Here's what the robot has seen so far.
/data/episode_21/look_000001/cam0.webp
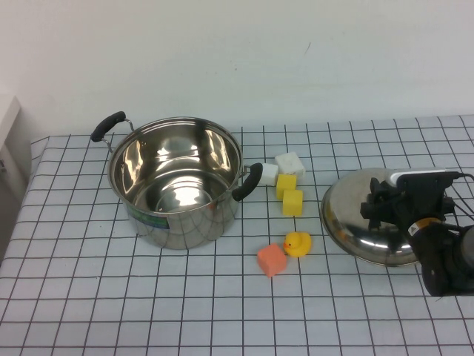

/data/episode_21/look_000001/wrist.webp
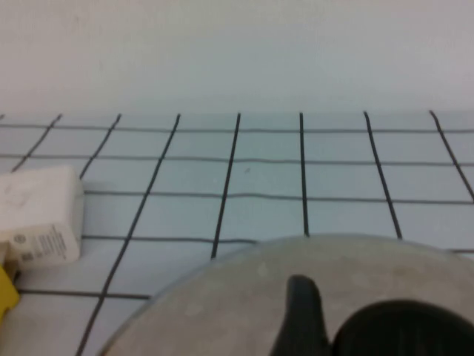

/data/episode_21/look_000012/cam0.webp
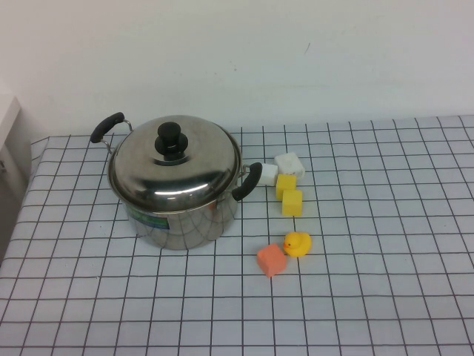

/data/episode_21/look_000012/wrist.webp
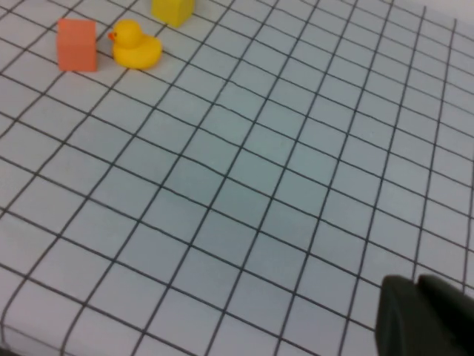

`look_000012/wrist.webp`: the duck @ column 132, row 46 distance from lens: 460 millimeters
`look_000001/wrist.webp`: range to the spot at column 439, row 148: 320 millimeters
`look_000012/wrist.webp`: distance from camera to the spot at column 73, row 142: 411 millimeters
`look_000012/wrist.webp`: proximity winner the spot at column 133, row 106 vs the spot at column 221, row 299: the spot at column 221, row 299
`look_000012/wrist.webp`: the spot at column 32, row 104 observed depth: 424 millimeters
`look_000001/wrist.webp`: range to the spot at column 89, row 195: 281 millimeters
